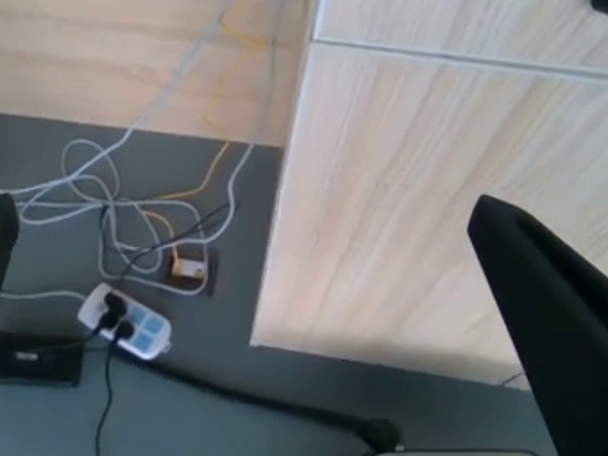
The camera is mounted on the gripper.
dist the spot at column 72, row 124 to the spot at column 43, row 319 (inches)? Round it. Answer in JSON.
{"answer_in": 17}
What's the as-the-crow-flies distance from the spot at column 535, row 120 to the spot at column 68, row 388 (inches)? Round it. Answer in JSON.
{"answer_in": 33}
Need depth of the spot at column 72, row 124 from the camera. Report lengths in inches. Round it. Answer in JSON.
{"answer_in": 47}
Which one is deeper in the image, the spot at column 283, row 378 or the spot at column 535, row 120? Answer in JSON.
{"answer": "spot at column 283, row 378"}
